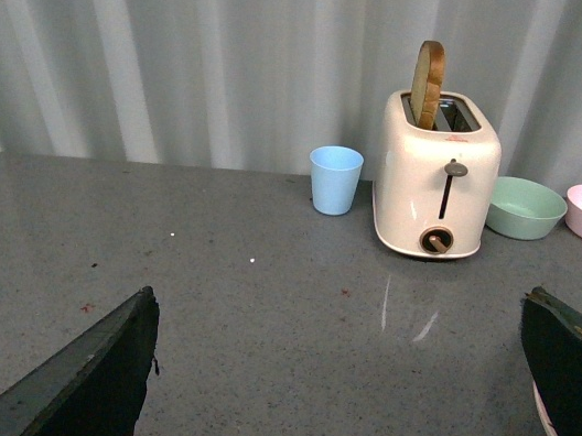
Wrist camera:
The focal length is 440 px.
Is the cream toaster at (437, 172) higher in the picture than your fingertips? Yes.
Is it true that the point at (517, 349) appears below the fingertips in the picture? Yes.
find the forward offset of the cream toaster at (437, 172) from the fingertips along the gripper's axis Approximately 36.8 centimeters.
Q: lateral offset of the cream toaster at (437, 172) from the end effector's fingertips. 14.6 centimeters to the right.
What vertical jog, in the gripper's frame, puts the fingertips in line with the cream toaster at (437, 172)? 13.8 centimeters down.
